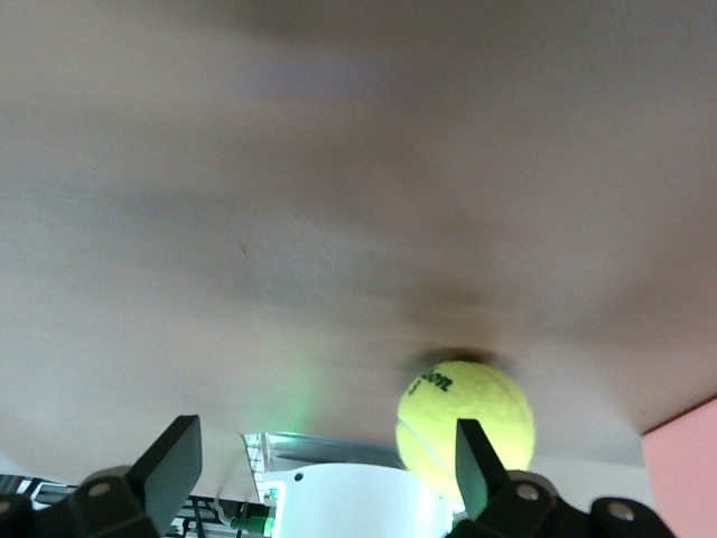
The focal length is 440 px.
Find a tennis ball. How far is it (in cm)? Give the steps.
Position in the image: (459, 389)
Opposite edges: (399, 455), (524, 397)
Apparent span = √((524 − 399)² + (455 − 397)²) = 138 px
Physical span ≈ 6.7 cm
Distance from the camera = focal length × physical span / apparent span = 440 × 6.7 / 138 = 21.4 cm
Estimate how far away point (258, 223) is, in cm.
16.2
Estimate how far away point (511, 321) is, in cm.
19.8
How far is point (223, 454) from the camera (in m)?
0.393
